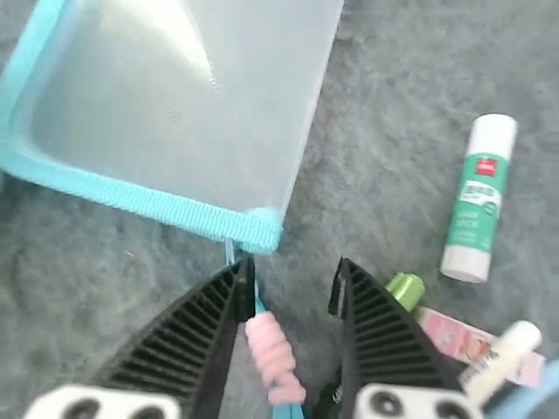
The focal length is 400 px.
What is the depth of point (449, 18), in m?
0.222
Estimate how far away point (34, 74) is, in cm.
17.8
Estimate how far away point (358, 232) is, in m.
0.189
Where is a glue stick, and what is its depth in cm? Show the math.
Pixel: (476, 199)
Edges: (462, 280), (495, 114)
Apparent size = sqrt((495 - 462)**2 + (280 - 114)**2) = 169 px
Actual size ~ 8.3 cm
Distance from the camera = focal length * actual size / apparent size = 400 * 8.3 / 169 = 19.6 cm
